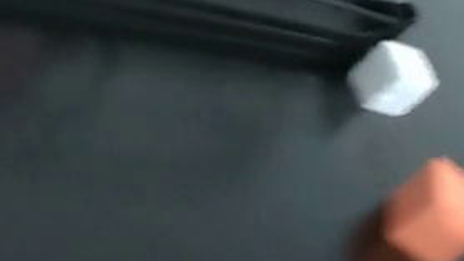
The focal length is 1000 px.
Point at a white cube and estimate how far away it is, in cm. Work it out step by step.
Location: (391, 77)
Opposite edges: (367, 53), (418, 103)
Apparent size = sqrt((418 - 367)^2 + (103 - 53)^2) = 71 px
True size ≈ 4.5 cm
Distance from the camera = focal length * true size / apparent size = 1000 * 4.5 / 71 = 63.4 cm
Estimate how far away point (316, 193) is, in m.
0.509
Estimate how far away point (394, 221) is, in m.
0.537
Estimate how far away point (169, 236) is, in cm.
41.1
